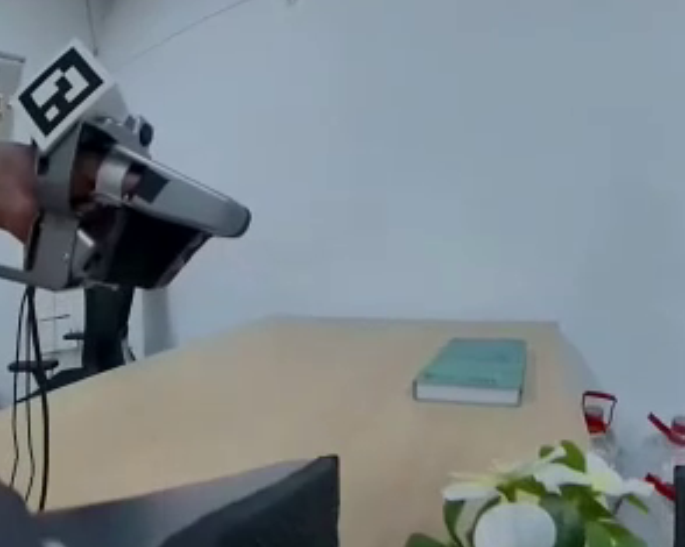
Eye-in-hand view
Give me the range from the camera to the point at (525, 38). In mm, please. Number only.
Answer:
891
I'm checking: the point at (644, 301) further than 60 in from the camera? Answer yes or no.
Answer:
no
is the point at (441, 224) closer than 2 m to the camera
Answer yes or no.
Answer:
yes
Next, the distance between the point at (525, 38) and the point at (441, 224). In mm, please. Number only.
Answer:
651
